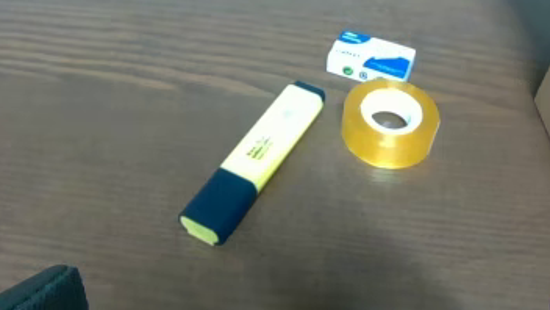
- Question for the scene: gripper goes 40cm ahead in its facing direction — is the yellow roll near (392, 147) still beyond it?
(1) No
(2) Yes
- 1
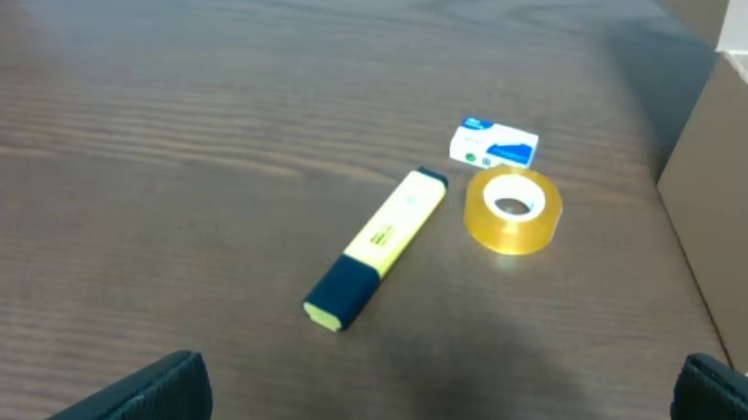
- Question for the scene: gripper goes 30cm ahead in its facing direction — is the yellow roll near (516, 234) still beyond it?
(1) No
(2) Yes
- 1
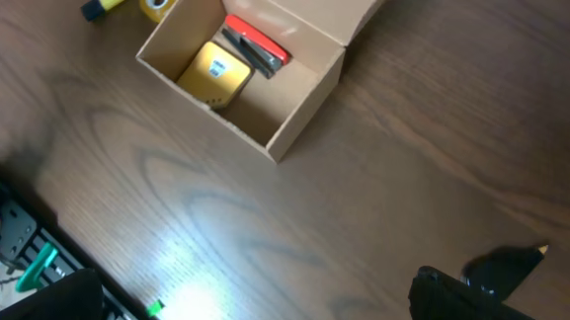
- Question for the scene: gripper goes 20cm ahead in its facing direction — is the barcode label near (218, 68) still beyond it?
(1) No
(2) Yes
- 2
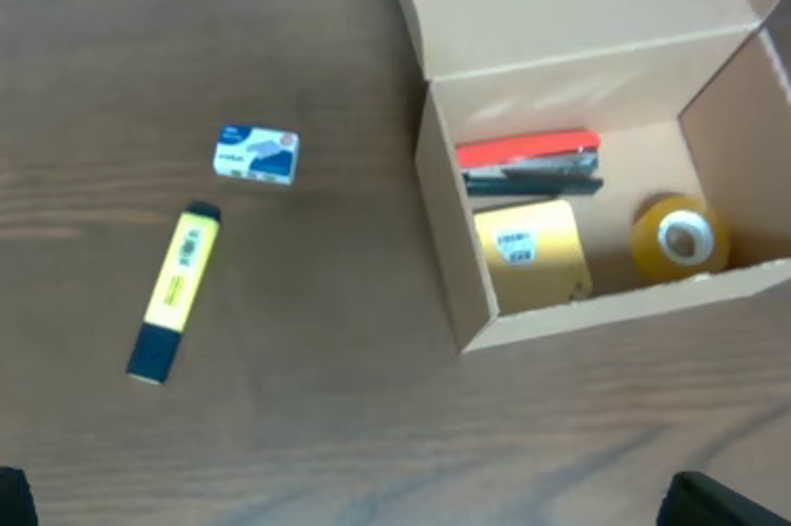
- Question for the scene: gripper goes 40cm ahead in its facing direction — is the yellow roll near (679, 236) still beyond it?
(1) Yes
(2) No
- 2
